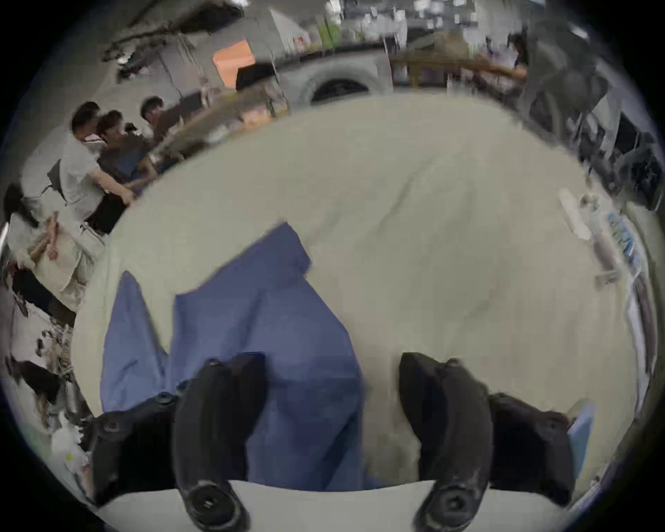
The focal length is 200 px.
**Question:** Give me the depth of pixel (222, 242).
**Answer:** 0.245 m

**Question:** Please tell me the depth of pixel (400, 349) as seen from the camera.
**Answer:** 0.128 m

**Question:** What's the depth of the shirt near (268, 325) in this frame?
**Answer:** 0.172 m

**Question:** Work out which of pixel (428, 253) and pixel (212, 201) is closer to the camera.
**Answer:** pixel (428, 253)

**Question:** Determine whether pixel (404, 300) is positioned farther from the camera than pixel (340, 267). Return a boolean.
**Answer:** false

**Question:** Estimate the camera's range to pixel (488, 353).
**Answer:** 0.105 m

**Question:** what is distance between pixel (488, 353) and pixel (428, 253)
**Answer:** 0.097 m

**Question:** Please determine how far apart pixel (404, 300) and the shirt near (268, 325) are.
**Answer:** 0.121 m

